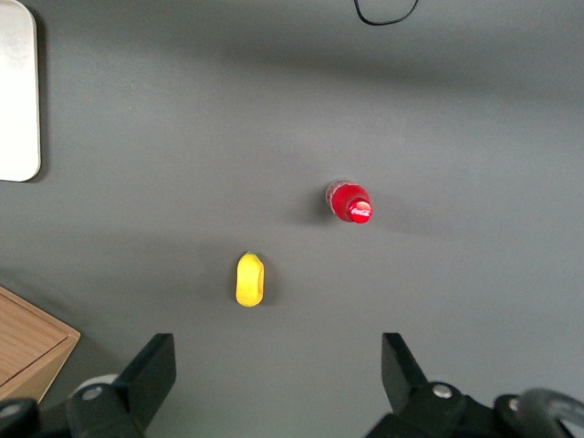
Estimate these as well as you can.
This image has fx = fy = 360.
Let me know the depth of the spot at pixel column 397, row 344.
Around 130 mm.
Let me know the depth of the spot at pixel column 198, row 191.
Around 583 mm.
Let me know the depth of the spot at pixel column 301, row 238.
Around 606 mm.
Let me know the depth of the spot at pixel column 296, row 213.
Around 598 mm.
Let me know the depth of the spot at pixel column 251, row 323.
Around 634 mm.
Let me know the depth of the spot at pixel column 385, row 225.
Around 610 mm.
